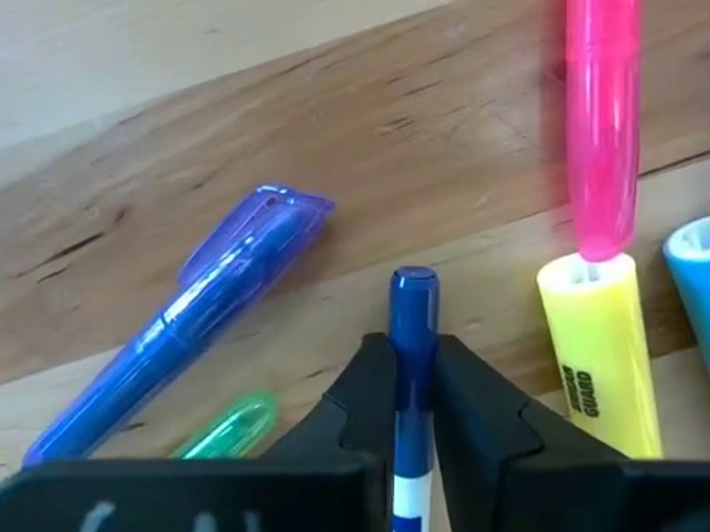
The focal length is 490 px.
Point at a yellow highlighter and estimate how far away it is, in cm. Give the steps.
Pixel: (589, 289)
Opposite edges: (559, 364), (647, 351)
Apparent span = sqrt((647 - 559)^2 + (364 - 351)^2) = 89 px
Real span ≈ 1.8 cm
Depth = focal length * real span / apparent span = 490 * 1.8 / 89 = 9.9 cm
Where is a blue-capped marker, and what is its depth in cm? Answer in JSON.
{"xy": [416, 286], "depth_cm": 9.6}
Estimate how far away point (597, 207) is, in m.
0.095
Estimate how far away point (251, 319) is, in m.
0.104
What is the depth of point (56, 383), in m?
0.105
